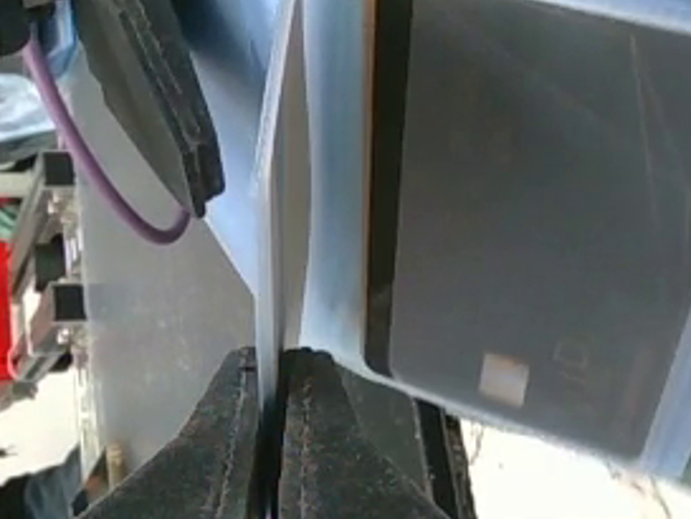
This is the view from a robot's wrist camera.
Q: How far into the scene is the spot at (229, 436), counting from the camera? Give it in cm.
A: About 10.7 centimeters.
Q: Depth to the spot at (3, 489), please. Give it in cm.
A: About 117.2 centimeters.
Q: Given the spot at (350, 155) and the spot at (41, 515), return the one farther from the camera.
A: The spot at (41, 515).
